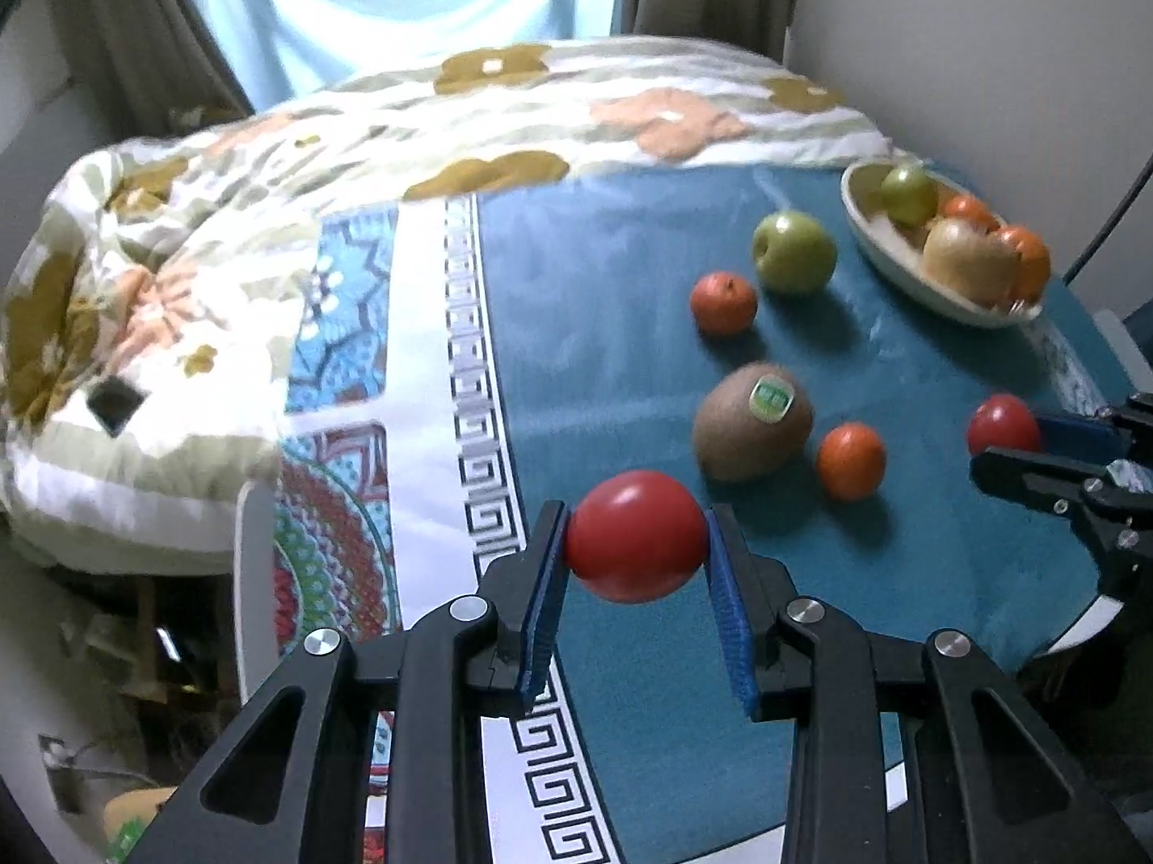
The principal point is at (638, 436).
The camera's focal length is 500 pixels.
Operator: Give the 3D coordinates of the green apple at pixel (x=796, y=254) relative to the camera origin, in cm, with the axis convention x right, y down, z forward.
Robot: 9.3, -7.9, 27.6
